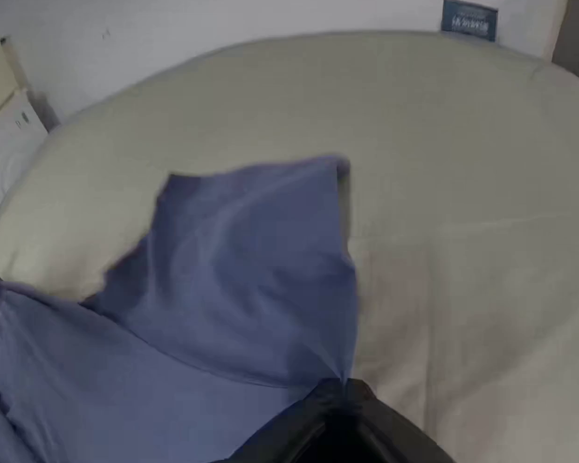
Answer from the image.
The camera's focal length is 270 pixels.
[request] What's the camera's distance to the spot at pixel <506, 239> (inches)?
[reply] It's about 5.1 inches away.
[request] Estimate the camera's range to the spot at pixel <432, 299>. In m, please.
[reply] 0.124 metres, roughly.
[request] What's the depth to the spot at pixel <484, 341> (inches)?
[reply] Estimated at 4.0 inches.
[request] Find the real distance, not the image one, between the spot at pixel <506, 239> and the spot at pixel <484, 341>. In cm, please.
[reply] It comes to 7.3 centimetres.
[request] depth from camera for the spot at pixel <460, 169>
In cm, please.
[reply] Somewhere near 17.5 centimetres.
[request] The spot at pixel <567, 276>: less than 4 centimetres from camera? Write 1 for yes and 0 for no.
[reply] 0
